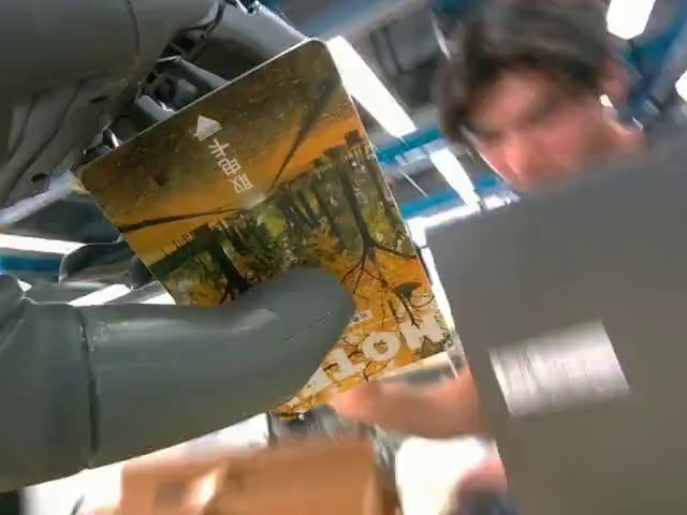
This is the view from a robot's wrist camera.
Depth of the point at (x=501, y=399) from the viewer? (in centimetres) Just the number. 31.4
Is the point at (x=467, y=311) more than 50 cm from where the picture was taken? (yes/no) no
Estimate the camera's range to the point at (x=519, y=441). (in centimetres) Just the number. 31.6
